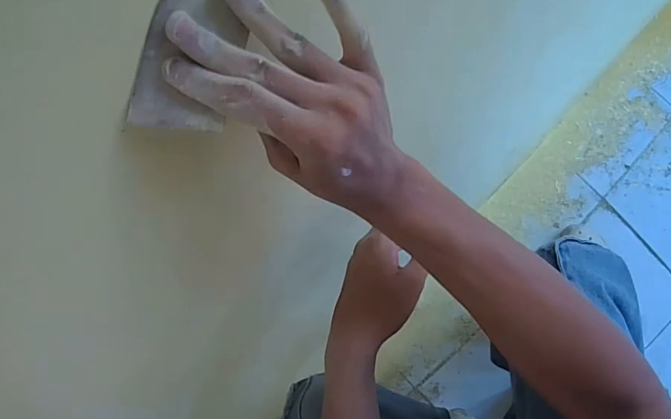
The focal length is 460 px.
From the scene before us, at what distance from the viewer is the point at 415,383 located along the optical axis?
969mm

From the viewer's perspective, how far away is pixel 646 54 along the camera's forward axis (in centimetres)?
86.6

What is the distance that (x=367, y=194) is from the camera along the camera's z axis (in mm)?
294

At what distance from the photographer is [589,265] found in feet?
1.227

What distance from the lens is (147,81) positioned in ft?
0.780

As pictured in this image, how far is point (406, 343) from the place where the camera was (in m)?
1.000

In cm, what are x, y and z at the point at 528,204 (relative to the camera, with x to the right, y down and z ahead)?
(41.5, -2.1, 92.6)

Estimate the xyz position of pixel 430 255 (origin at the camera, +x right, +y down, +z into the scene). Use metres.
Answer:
(0.065, 0.031, 0.307)

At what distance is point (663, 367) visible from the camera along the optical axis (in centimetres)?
73.2

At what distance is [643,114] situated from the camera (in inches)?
33.65

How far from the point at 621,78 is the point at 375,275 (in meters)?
0.886

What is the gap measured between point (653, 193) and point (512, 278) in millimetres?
790

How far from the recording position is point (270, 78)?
24.6 cm

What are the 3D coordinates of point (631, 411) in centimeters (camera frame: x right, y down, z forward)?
(19.4, 12.4, 22.9)
